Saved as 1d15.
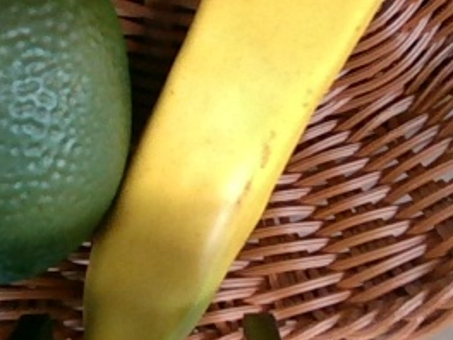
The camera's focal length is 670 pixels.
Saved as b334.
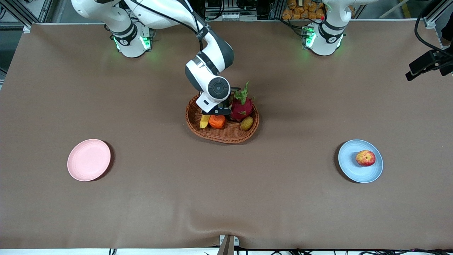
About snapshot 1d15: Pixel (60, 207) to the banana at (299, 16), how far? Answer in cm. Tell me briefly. roughly 6.2 centimetres
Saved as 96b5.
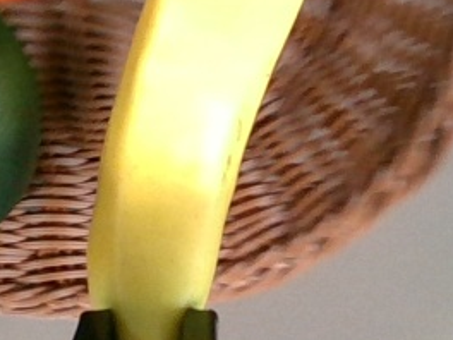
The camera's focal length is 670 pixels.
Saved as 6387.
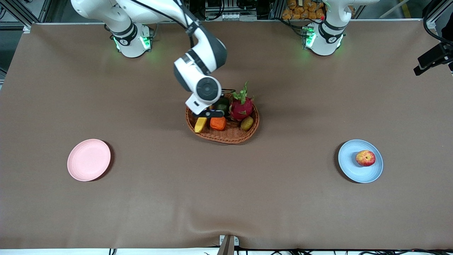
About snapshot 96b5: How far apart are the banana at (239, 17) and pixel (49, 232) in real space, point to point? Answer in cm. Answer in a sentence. I get 14.8 centimetres.
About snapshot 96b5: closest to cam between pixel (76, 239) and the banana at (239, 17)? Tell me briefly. Looks like the banana at (239, 17).
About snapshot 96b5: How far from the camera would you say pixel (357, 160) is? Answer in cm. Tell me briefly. 22.9 centimetres from the camera.
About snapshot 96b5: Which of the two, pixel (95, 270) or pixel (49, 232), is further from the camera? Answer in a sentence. I think pixel (49, 232).
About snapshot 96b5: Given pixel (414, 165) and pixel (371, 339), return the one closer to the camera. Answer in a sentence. Pretty sure it's pixel (414, 165).
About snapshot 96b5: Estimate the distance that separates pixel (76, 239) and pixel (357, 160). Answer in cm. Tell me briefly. About 10.6 centimetres apart.
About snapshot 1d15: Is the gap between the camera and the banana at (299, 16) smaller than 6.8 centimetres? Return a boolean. False
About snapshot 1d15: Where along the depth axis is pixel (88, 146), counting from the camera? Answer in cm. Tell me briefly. Around 13.2 centimetres.
